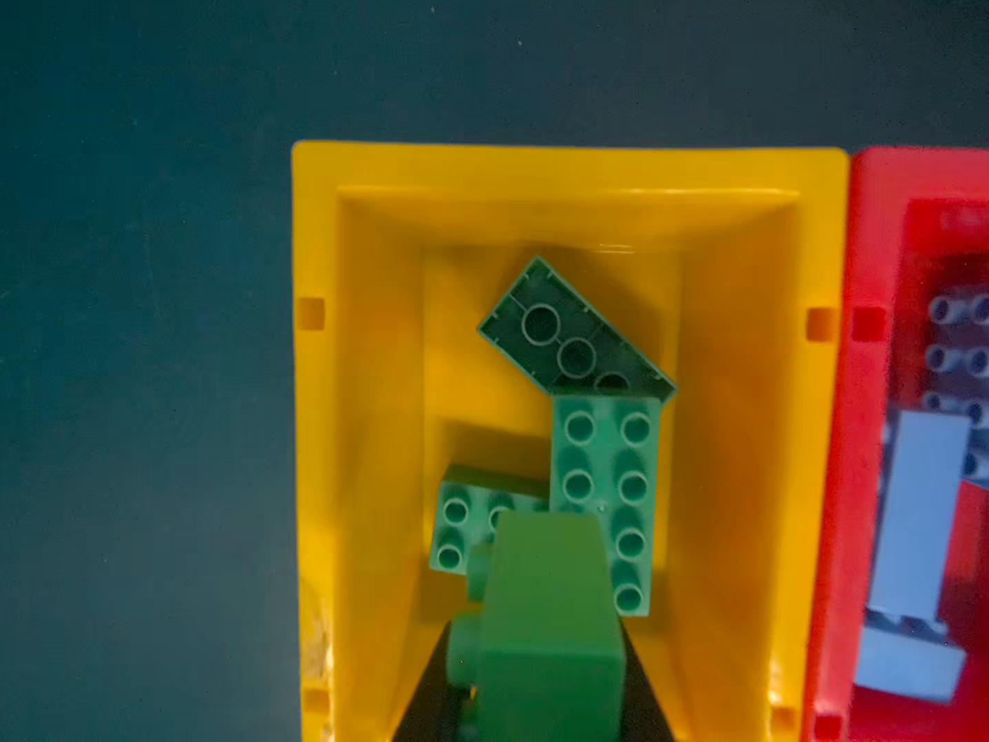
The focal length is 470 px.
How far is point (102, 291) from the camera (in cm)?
19.0
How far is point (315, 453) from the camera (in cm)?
10.9
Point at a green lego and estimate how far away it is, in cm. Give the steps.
Location: (542, 324)
Opposite edges: (543, 390), (607, 322)
Size in the image = √((607 - 543)² + (390 - 322)²) = 93 px
Physical size ≈ 3.1 cm
Depth = focal length × physical size / size in the image = 470 × 3.1 / 93 = 15.7 cm
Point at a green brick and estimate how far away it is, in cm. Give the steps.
Location: (607, 428)
Opposite edges: (549, 502), (655, 507)
Size in the image = √((655 - 549)² + (507 - 502)²) = 106 px
Physical size ≈ 3.1 cm
Depth = focal length × physical size / size in the image = 470 × 3.1 / 106 = 13.7 cm
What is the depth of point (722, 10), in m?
0.17
